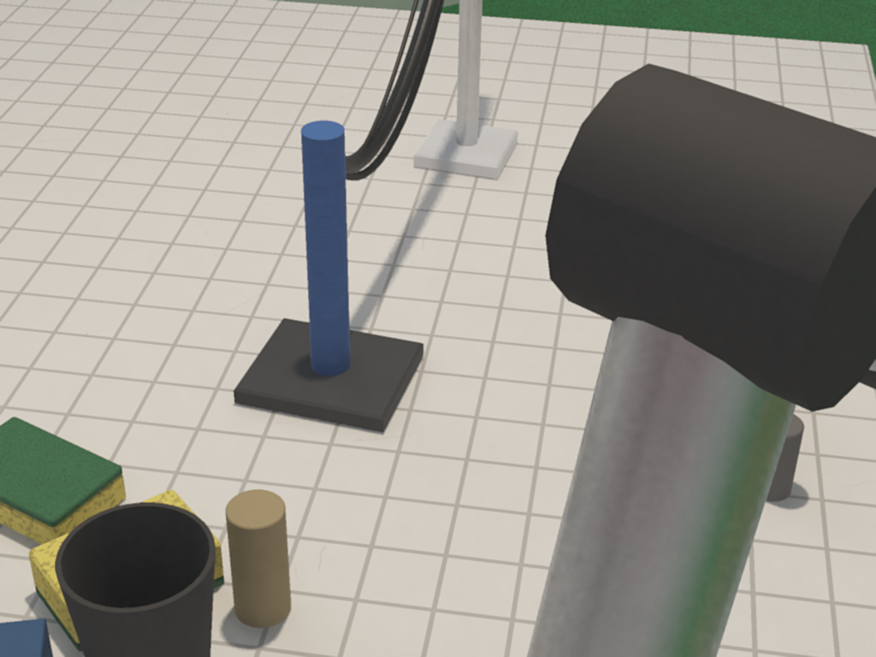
what is distance of the sponge seen at (51, 482) to the camera
1) 55.5 centimeters
2) 146.8 centimeters
3) 34.1 centimeters
4) 90.3 centimeters
=> 4
Please compute the straight-line distance between the sponge seen at (51, 482) and the cylinder seen at (258, 558).
1) 36.7 centimeters
2) 17.7 centimeters
=> 2
depth from camera for the cylinder seen at (258, 558)
1) 168.4 centimeters
2) 351.6 centimeters
3) 80.6 centimeters
=> 3
Give the depth of pixel (283, 352) relative to the camera.
1) 154.6 centimeters
2) 104.5 centimeters
3) 70.7 centimeters
=> 2
Which is closer to the camera if you compare pixel (388, 44) and pixel (68, 524)?
1) pixel (68, 524)
2) pixel (388, 44)
=> 1
distance camera pixel (710, 192)
1) 12.2 centimeters
2) 40.5 centimeters
3) 22.2 centimeters
=> 2
What depth would a depth sensor at the camera report for pixel (100, 322)?
1) 110.1 centimeters
2) 212.9 centimeters
3) 29.5 centimeters
4) 57.0 centimeters
=> 1
